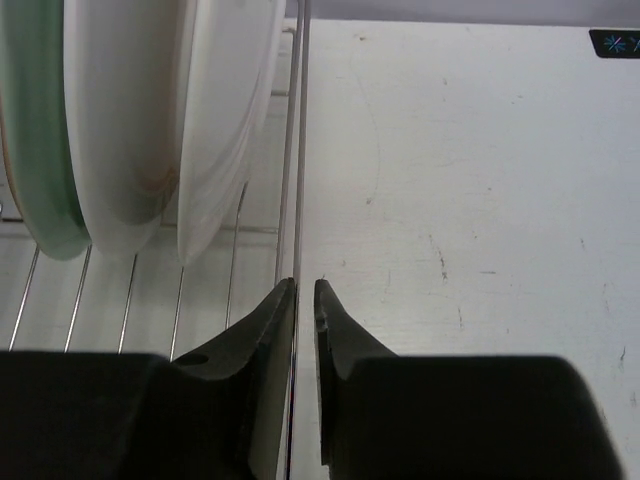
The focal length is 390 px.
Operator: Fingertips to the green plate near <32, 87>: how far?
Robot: 11 cm.
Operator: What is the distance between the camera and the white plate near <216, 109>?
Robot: 14 cm.
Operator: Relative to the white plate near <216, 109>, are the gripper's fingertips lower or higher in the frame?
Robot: Lower.
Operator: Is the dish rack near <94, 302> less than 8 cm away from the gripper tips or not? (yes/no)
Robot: No.
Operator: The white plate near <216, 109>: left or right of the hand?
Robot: Left.
